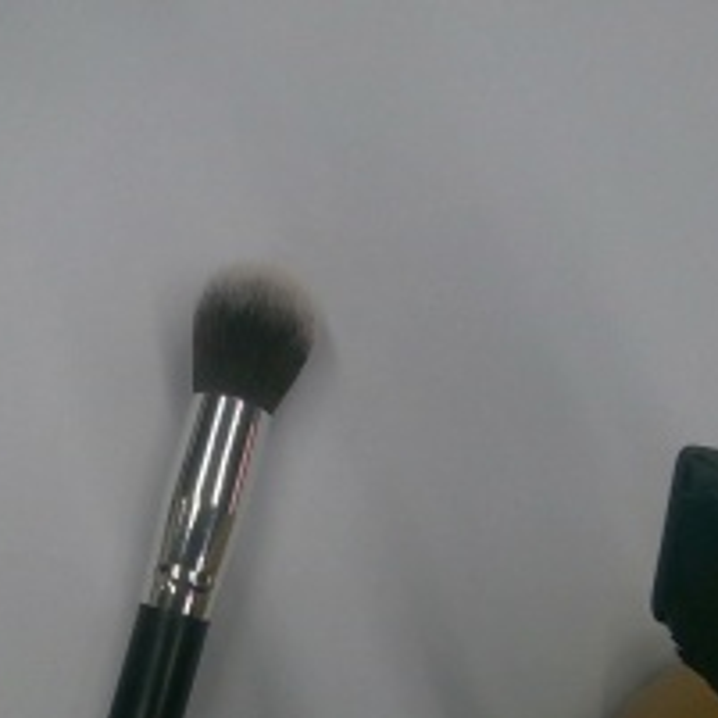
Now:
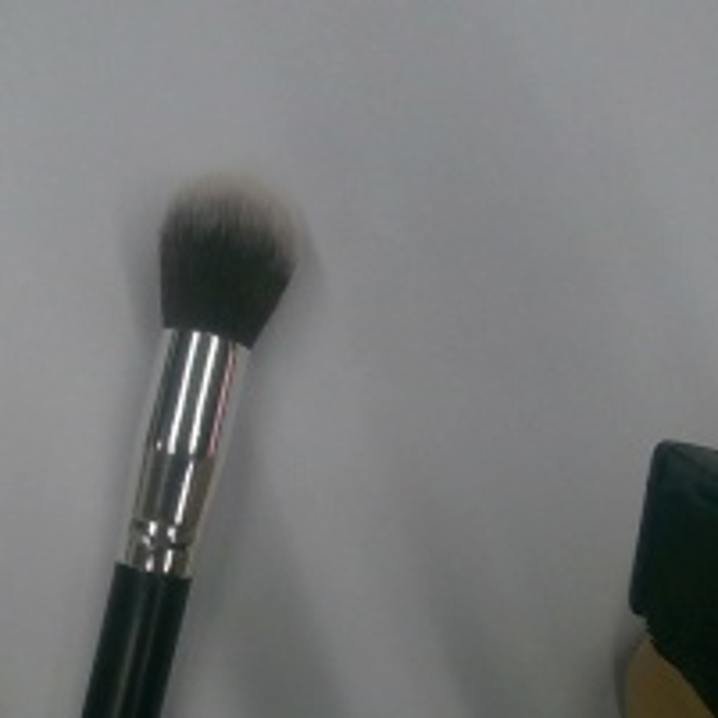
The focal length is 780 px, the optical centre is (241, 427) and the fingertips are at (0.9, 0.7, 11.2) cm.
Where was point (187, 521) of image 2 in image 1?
[208, 567]
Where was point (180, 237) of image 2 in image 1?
[214, 313]
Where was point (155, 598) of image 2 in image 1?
[175, 638]
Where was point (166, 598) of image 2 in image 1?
[185, 638]
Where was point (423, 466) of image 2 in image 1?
[423, 533]
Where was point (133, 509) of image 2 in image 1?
[159, 554]
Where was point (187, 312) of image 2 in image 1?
[216, 378]
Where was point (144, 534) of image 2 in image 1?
[168, 577]
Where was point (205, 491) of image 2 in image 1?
[225, 541]
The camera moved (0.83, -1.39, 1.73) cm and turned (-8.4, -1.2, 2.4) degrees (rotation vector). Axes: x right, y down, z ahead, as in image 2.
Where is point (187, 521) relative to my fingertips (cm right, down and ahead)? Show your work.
In image 1: (208, 567)
Lens distortion: small
Without the rotation = (208, 567) rotated by (8.4, 1.2, -2.4) degrees = (228, 452)
Shift in y = 452 - 521 = -69 px
Pixels from centre = 452 - 427 = 25 px
Depth = (focal length * move down - pixels from centre * move ahead) / shift = (780 * (-1.39) - 25 * 1.73) / (-69) = (-1084.2 - 43.25) / (-69) = -1127.45 / (-69) = 16.3 cm
Right of the camera = (x - centre x) * depth / focal length = (187 - 241) * 16.3 / 780 = -1.1 cm
Down from the camera = (y - centre y) * depth / focal length = (521 - 427) * 16.3 / 780 = 2.0 cm
Offset = (right, down, depth) - fingertips = (-1.1, 2.0, 16.3) - (0.9, 0.7, 11.2) = (-2.0, 1.3, 5.1) cm
Would closing now pinch that exact spot? no
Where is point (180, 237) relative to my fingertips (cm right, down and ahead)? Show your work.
In image 1: (214, 313)
Lens distortion: small
Without the rotation = (214, 313) rotated by (8.4, 1.2, -2.4) degrees = (222, 194)
Shift in y = 194 - 237 = -43 px
Pixels from centre = 194 - 427 = -233 px
Depth = (focal length * move down - pixels from centre * move ahead) / shift = (780 * (-1.39) - (-233) * 1.73) / (-43) = (-1084.2 - (-403.09)) / (-43) = -681.11 / (-43) = 15.8 cm
Right of the camera = (x - centre x) * depth / focal length = (180 - 241) * 15.8 / 780 = -1.2 cm
Down from the camera = (y - centre y) * depth / focal length = (237 - 427) * 15.8 / 780 = -3.8 cm
Offset = (right, down, depth) - fingertips = (-1.2, -3.8, 15.8) - (0.9, 0.7, 11.2) = (-2.1, -4.5, 4.6) cm
Would closing now pinch that exact spot? no
